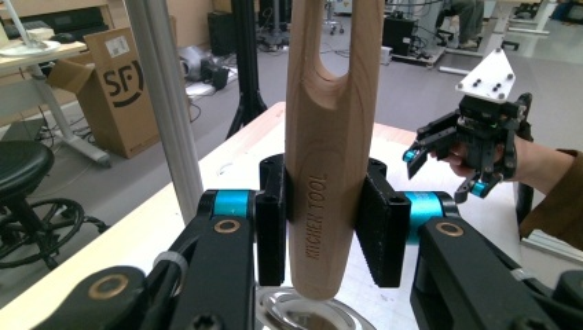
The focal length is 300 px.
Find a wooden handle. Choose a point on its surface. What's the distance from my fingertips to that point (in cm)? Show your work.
Where the fingertips would meet: pixel (317, 184), depth ≈ 11.4 cm
Wooden handle: pixel (330, 101), depth ≈ 7.8 cm
Forward = object depth − fingertip depth = 7.8 − 11.4 = -3.6 cm
Right of the fingertips ≈ 0.1 cm
Down from the fingertips ≈ -2.4 cm
Total distance = √(forward² + right² + down²) = √((-3.6)² + 0.1² + (-2.4)²) = 4.3 cm
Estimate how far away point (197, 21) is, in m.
2.976
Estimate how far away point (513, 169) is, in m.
0.335
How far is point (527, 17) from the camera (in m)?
3.588
